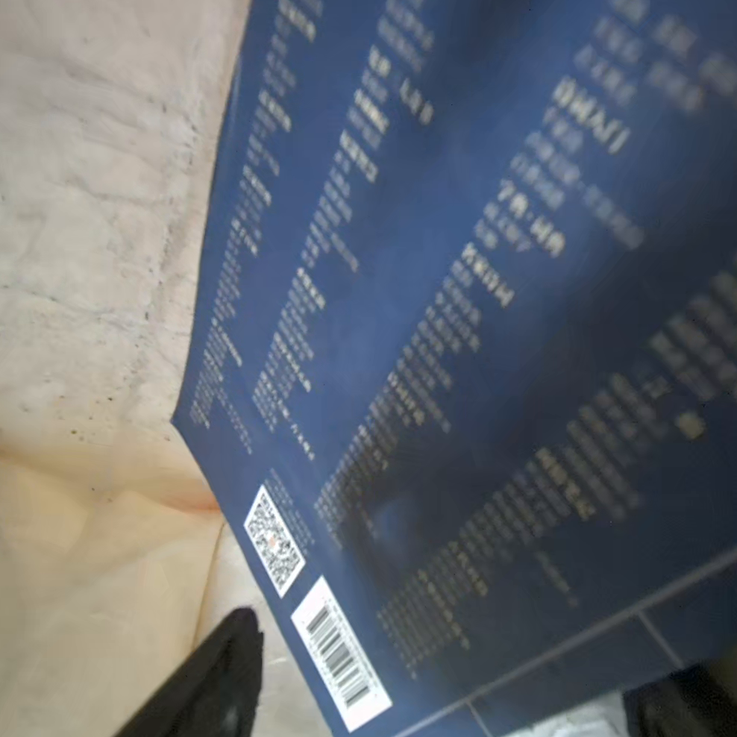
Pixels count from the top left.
Is the dark blue book at column 584, row 306 on the gripper's right or left side?
Options: right | left
right
vertical distance from gripper axis to the dark blue book at column 584, row 306 (tool frame)?
Options: 6cm up | 6cm down
6cm up
